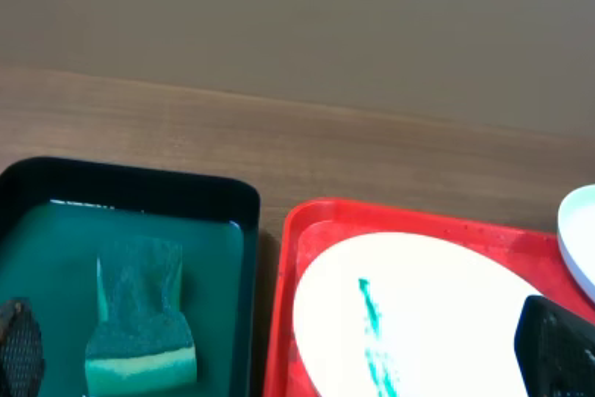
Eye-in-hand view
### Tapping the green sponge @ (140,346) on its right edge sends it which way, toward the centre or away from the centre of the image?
Away from the centre

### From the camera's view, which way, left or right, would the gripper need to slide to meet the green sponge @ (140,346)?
Left

